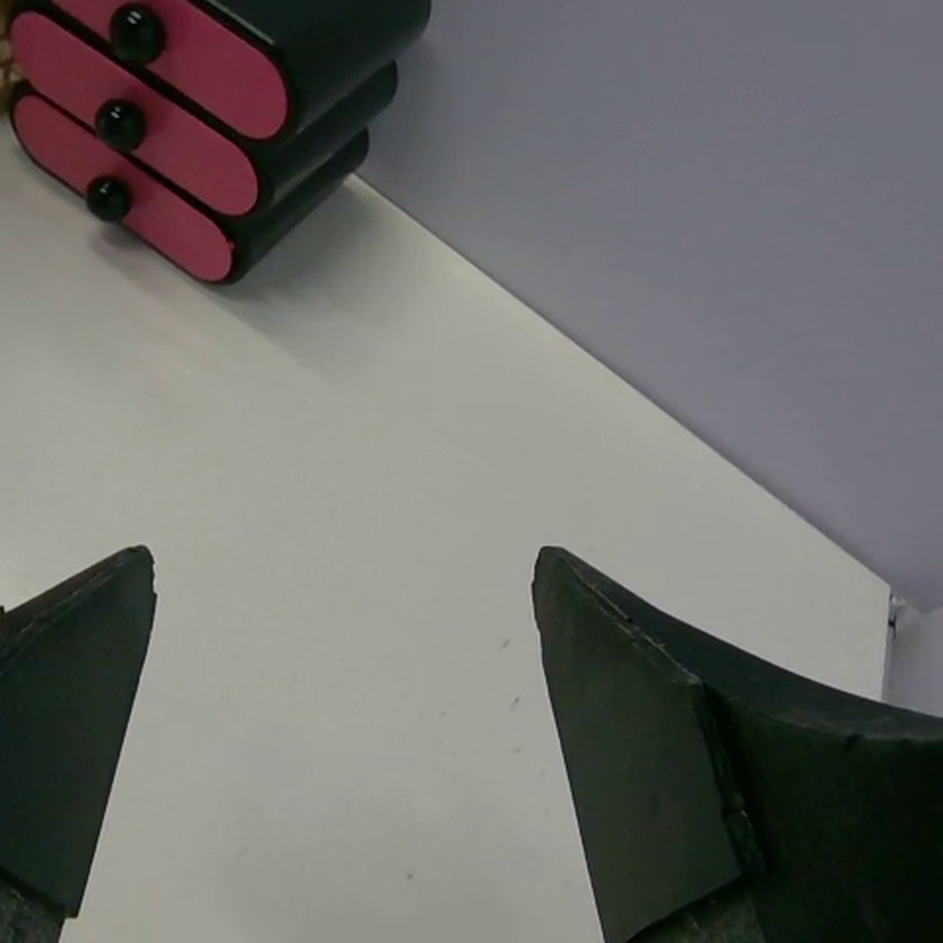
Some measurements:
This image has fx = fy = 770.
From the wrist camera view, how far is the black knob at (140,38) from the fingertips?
It's 15.2 inches.

